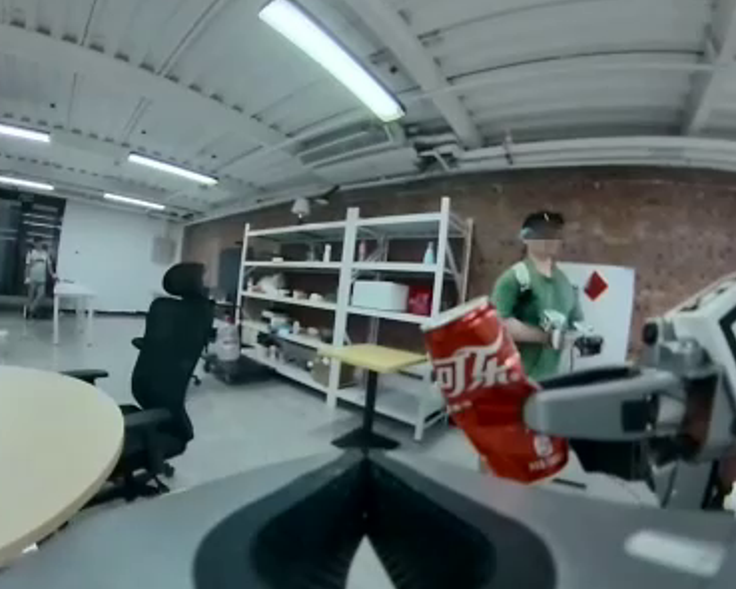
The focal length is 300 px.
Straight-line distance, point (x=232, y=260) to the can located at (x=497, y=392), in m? ~4.96 meters
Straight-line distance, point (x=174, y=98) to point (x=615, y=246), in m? ~3.86 meters
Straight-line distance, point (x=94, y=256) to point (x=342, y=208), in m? ~4.99 meters
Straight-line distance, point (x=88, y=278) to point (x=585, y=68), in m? ~7.51 meters
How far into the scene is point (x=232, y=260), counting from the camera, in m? ~4.55 meters
